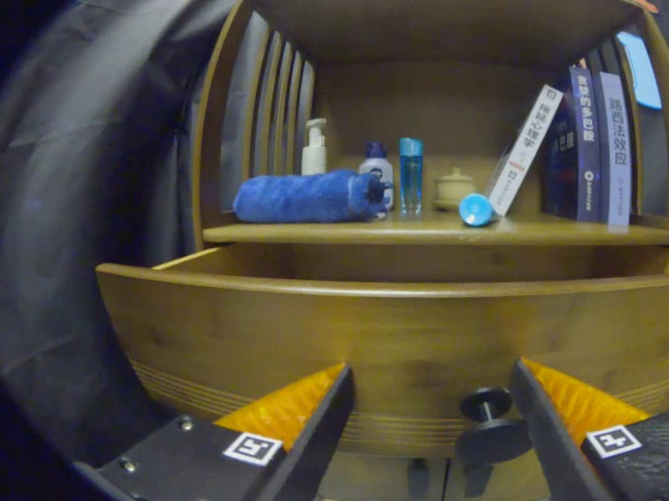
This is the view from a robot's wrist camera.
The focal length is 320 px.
What's the distance from my viewpoint to the rolled blue towel at pixel (x=309, y=197)? Roughly is fine. Tell me briefly. Answer: I'd say 0.34 meters.
Taking the small lidded jar at pixel (x=453, y=187) as the closer one, how much farther is the spot at (x=424, y=192)? Roughly is fine. Tell me briefly. Answer: 0.10 meters farther.
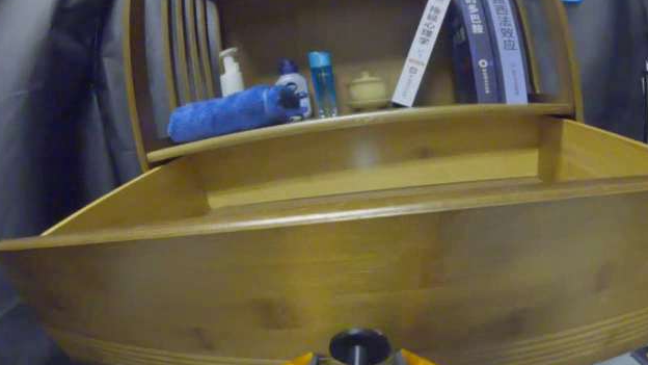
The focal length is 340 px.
What's the distance from my viewpoint to the drawer knob at pixel (x=358, y=347)? Roughly is fine. Tell me briefly. Answer: I'd say 0.13 meters.
Taking the wooden drawer at pixel (x=373, y=278) as the closer one, how much farther is the blue rolled cloth at pixel (x=233, y=113)? Roughly is fine. Tell me briefly. Answer: 0.29 meters farther.
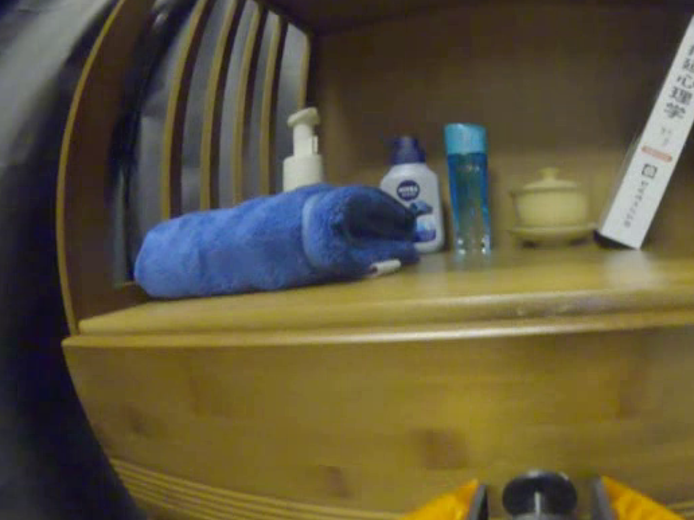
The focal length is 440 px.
What's the distance from my viewpoint to the spot at (x=456, y=218)? Roughly is fine. Tell me briefly. Answer: I'd say 0.42 meters.
Taking the spot at (x=534, y=320) as the closer one, how much farther is the spot at (x=429, y=153)? Roughly is fine. Tell me briefly. Answer: 0.36 meters farther.
